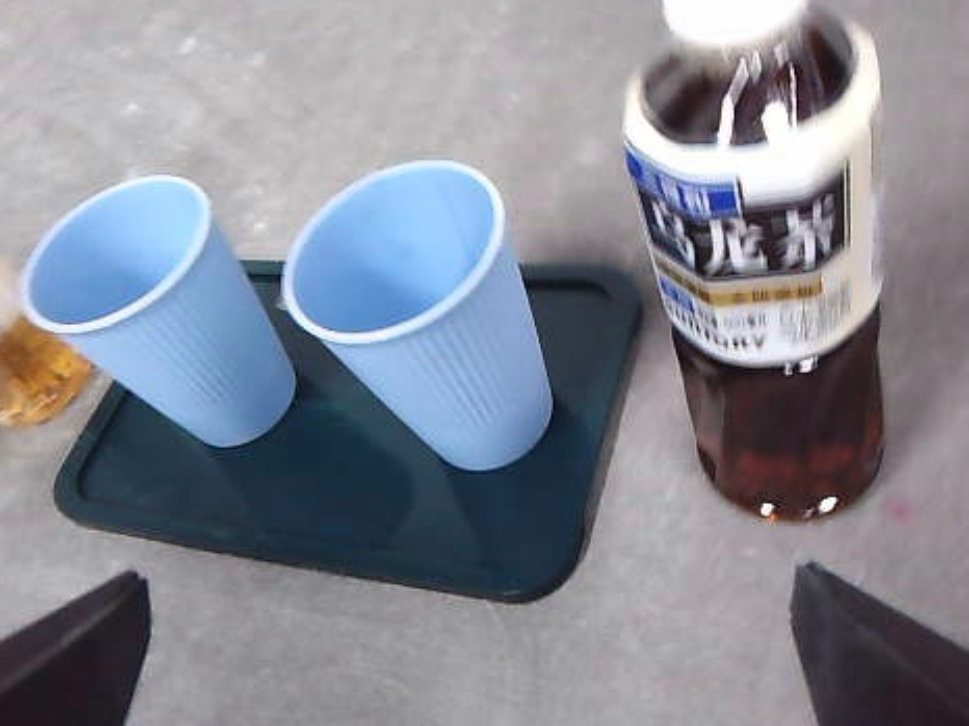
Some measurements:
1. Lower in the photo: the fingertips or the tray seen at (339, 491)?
the fingertips
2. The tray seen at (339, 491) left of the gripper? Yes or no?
yes
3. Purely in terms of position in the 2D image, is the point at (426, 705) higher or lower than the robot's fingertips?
lower
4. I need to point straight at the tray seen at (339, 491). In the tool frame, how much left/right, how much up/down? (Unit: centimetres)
left by 5.6 centimeters, then down by 12.2 centimeters
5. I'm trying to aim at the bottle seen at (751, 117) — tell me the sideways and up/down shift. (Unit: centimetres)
right by 6.2 centimeters, then up by 5.0 centimeters
